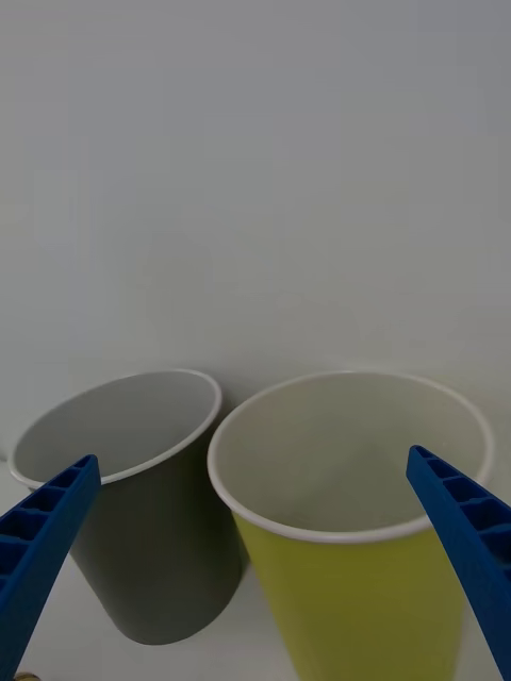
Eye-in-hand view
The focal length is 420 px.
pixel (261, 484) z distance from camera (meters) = 0.38
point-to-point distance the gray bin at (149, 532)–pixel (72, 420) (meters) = 0.19
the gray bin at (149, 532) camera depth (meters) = 0.36
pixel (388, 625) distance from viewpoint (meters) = 0.27
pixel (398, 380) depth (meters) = 0.38
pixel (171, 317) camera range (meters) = 0.51
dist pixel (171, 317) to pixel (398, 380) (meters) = 0.27
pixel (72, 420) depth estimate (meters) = 0.48
